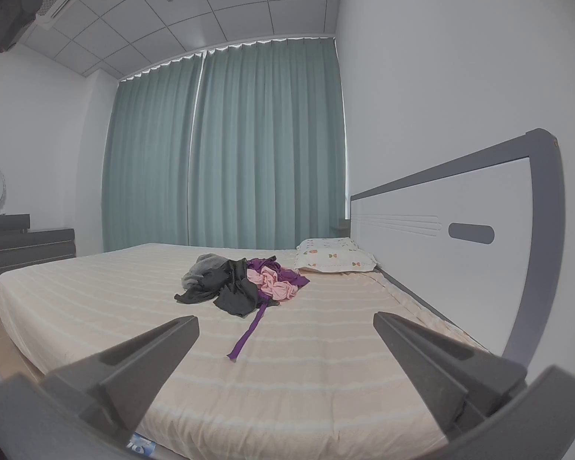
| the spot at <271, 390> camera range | 0.9 feet |
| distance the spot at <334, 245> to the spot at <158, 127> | 8.2 feet |
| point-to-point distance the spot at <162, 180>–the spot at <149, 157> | 1.3 feet |
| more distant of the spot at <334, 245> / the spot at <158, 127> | the spot at <158, 127> |
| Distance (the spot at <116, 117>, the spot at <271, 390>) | 11.9 feet |
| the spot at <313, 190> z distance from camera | 6.3 feet |
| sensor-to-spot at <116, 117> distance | 6.5 feet |
